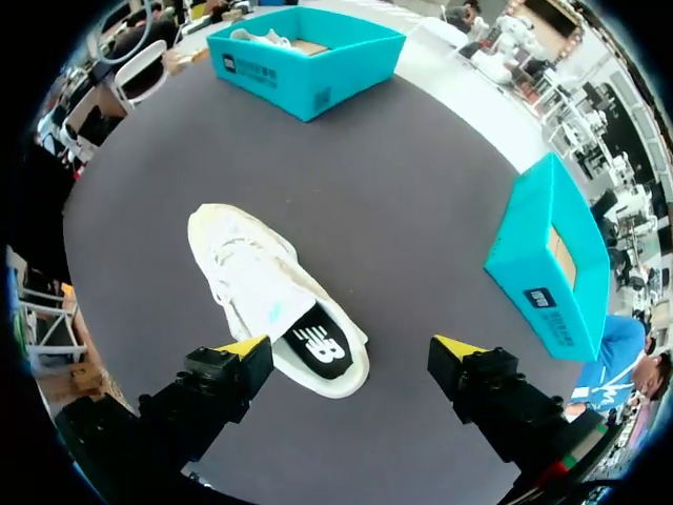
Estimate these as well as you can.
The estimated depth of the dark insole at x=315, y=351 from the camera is 23.5cm.
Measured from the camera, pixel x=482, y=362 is 6.7cm away.
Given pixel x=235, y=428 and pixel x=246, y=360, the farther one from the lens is pixel x=235, y=428.
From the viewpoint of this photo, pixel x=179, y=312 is 24.4cm away.
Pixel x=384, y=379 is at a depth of 27.6cm.
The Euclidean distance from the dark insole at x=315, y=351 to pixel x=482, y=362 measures 20.2cm.
